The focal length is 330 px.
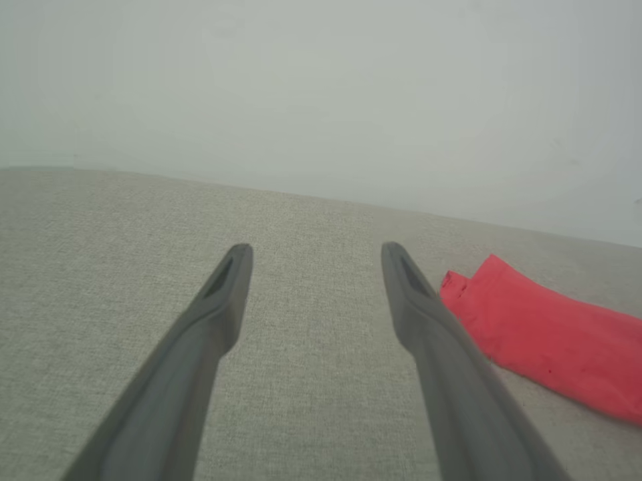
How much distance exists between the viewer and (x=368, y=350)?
0.225 metres

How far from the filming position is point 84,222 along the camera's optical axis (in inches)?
11.89

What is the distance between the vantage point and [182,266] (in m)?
0.268

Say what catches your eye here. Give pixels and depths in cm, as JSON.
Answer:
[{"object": "garment", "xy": [571, 341], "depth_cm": 22.7}]

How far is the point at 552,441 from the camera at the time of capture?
192mm

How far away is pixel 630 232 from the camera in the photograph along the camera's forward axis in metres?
0.687

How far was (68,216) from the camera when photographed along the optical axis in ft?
1.004

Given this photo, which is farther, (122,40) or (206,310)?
(122,40)

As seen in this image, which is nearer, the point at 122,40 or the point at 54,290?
the point at 54,290

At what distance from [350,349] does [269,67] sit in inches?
18.05

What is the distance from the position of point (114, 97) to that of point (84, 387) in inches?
20.35

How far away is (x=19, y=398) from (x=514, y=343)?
303 millimetres

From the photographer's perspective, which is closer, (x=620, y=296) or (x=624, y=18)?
(x=620, y=296)

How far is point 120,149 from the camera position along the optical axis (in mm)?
578

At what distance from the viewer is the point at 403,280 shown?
0.087 m

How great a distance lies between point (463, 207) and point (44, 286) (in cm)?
64.9

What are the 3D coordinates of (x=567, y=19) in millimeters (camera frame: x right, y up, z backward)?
(382, 344, -466)

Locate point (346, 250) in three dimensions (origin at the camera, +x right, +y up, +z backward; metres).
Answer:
(0.025, -0.010, -0.323)
